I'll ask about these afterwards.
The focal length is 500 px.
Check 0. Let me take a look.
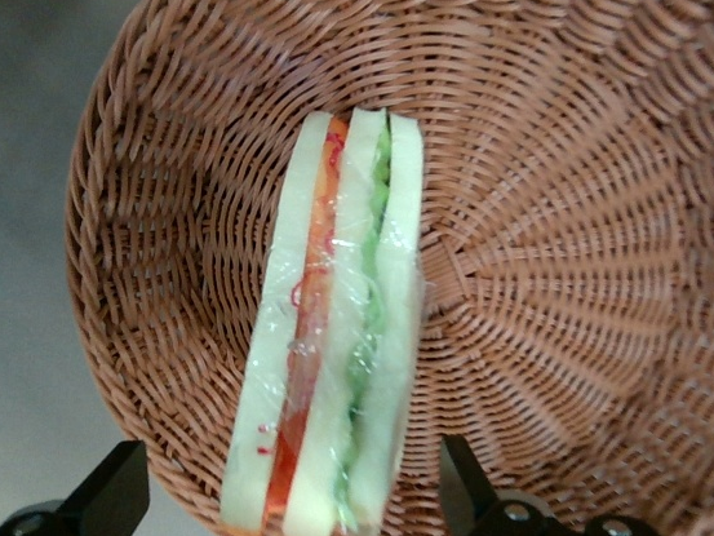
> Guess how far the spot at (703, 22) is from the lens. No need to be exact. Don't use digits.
Sixteen centimetres.
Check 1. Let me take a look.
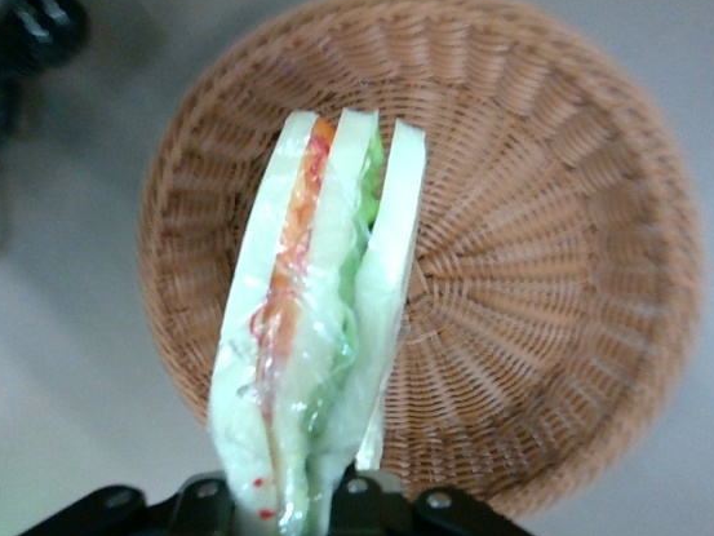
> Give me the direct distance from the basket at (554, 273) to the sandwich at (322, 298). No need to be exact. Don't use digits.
Twenty centimetres.
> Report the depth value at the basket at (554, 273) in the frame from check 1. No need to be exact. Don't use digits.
Twenty-eight centimetres.
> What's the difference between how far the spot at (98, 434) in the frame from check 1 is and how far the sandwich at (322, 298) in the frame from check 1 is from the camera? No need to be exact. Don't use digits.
Twenty-eight centimetres.
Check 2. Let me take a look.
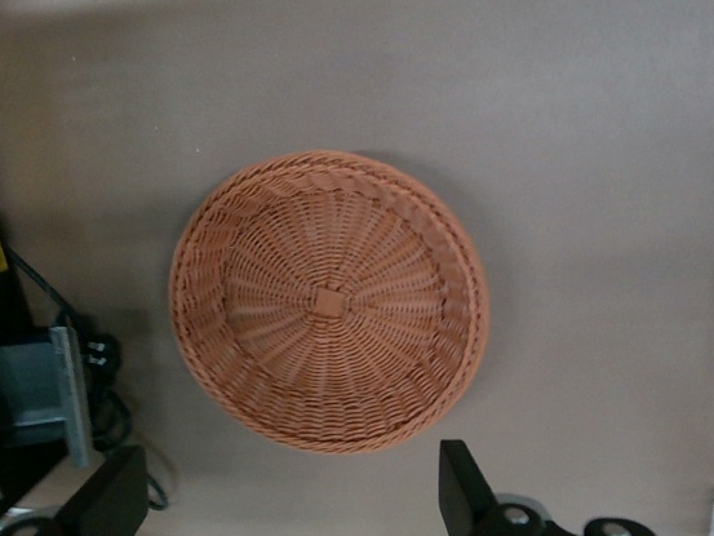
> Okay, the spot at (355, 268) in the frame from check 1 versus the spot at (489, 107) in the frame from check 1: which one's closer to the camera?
The spot at (355, 268) in the frame from check 1.
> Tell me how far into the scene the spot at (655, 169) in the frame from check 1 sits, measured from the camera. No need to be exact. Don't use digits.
Twenty-two centimetres.
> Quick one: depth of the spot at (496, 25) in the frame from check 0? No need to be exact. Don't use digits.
Twenty centimetres.
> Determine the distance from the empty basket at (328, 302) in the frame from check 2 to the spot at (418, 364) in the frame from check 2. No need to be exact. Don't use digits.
Eleven centimetres.
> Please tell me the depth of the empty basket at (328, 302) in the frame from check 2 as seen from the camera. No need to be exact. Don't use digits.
Forty-nine centimetres.
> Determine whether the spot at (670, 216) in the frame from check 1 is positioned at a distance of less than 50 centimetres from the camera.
Yep.
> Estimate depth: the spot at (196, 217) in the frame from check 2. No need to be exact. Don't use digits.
Forty-four centimetres.
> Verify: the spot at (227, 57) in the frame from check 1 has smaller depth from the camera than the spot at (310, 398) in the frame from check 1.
Nope.
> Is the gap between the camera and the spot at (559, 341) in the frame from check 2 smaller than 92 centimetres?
Yep.
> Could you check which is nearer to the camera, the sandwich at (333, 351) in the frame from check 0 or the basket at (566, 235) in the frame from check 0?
The sandwich.
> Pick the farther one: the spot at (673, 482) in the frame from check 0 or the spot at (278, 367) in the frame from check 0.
The spot at (673, 482) in the frame from check 0.
